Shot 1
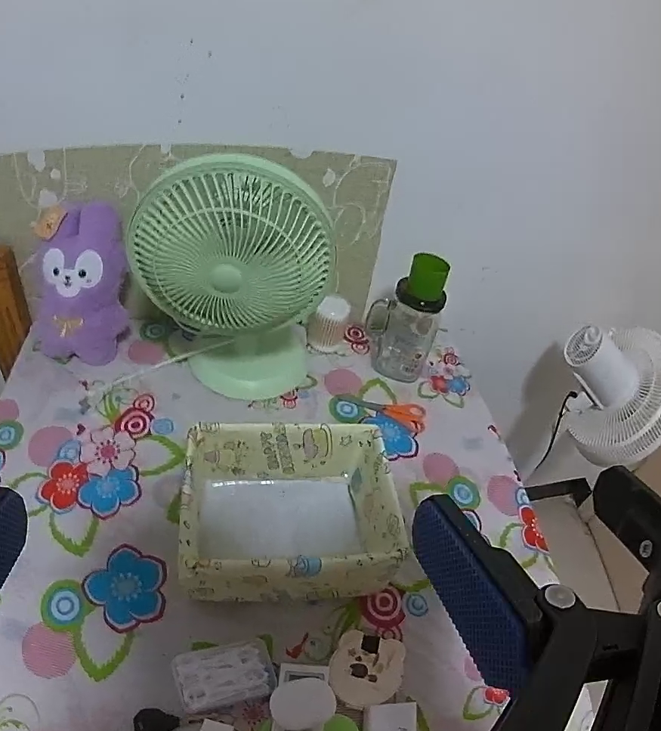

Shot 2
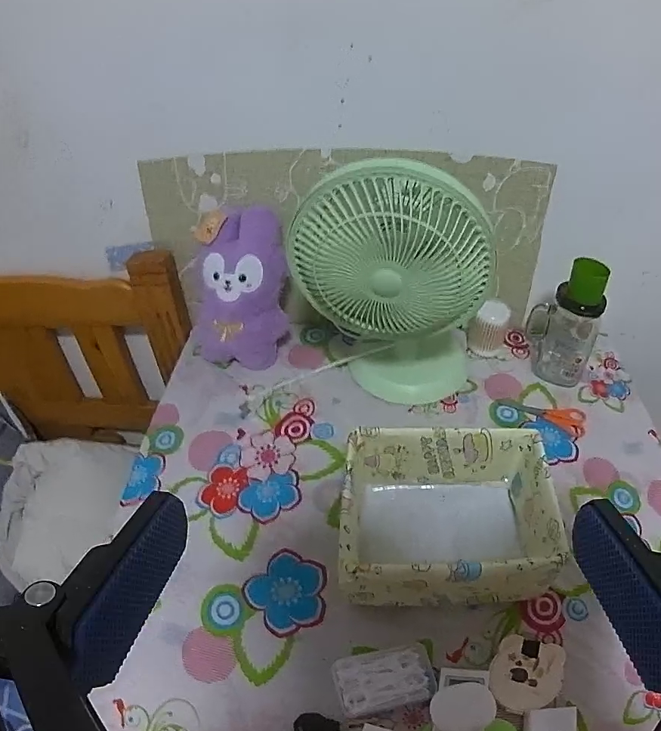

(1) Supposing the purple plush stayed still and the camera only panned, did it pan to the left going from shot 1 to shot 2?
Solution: yes
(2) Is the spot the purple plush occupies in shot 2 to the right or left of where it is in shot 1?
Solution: right
